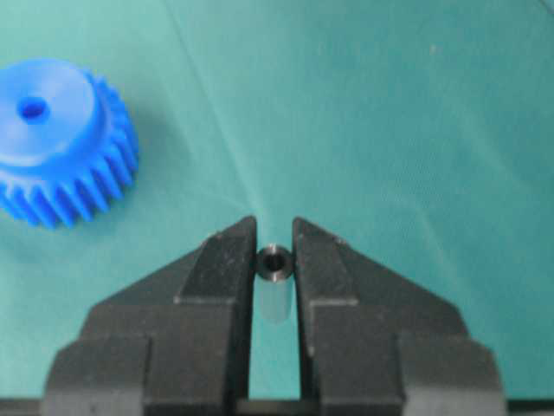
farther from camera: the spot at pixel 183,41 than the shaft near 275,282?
yep
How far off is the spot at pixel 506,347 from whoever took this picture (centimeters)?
Around 25.5 cm.
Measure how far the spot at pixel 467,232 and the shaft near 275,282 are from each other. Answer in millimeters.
~170 mm
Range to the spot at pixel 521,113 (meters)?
0.315 m, roughly.
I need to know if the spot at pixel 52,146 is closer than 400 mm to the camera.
yep
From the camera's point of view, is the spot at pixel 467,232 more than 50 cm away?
nope
